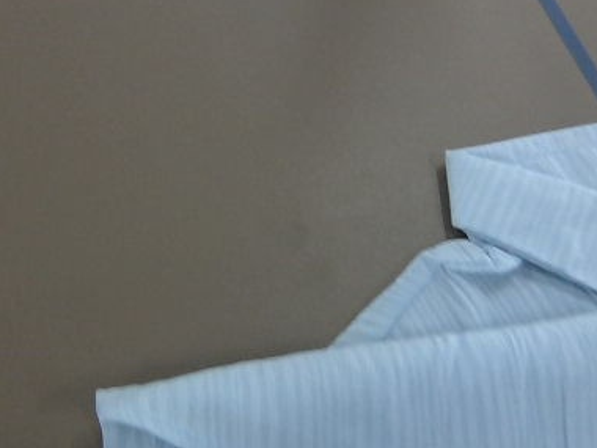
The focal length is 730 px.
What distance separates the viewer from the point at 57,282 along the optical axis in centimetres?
26.0

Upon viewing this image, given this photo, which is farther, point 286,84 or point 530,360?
point 286,84

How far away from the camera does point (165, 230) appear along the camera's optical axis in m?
0.278

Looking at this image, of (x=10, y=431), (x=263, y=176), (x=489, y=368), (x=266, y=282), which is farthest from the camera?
(x=263, y=176)

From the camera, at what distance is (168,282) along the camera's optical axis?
10.59 inches

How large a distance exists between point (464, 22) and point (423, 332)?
17.2cm

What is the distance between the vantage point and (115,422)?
231mm

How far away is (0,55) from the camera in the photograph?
29.9 centimetres

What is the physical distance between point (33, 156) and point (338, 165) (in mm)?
123

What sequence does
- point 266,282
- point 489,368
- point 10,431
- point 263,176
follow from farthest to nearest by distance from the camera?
point 263,176
point 266,282
point 489,368
point 10,431

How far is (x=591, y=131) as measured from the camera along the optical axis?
1.141 ft

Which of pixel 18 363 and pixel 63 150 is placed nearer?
pixel 18 363

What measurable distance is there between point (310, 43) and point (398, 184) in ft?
0.270

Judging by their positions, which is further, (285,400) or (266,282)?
(266,282)

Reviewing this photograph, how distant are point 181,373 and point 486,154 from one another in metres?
0.166

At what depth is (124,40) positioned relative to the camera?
1.039 feet

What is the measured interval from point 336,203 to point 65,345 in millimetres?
119

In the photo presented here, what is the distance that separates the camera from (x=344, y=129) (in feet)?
1.050

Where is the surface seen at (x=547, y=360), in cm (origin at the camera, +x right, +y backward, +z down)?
(8.8, -26.3, 4.8)

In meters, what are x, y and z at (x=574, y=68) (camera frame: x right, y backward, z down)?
(0.138, -0.370, -0.078)

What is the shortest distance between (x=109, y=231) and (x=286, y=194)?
0.238ft

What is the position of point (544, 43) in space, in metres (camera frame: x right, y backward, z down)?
(0.125, -0.374, -0.092)

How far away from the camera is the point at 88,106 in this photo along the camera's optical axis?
297mm
